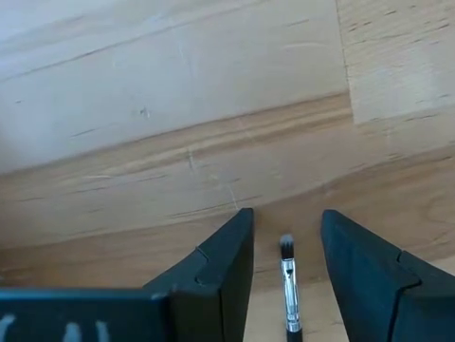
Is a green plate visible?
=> No.
